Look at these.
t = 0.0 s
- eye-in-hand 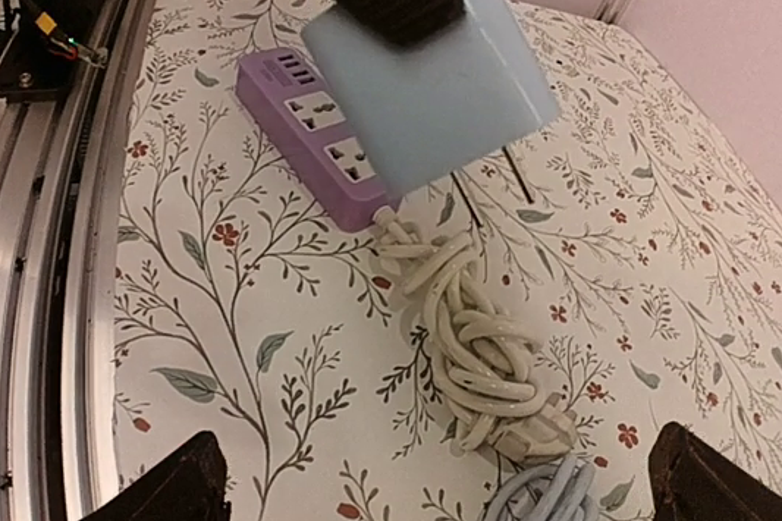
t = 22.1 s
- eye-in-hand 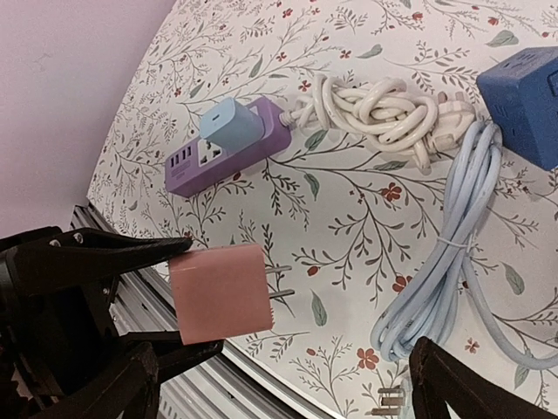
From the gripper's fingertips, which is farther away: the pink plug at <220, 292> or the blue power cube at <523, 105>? The blue power cube.
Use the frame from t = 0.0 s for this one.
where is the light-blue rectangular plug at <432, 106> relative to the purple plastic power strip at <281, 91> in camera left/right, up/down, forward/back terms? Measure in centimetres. 10.4 cm right, 5.9 cm down, 23.3 cm back.
